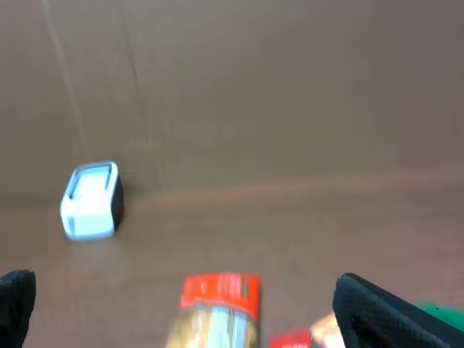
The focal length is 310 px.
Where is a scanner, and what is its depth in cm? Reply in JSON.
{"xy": [90, 201], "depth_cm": 52.7}
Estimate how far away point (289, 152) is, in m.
0.60
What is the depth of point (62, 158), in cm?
67.4
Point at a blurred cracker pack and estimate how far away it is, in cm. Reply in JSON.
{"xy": [217, 307], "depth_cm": 29.5}
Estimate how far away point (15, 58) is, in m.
0.60
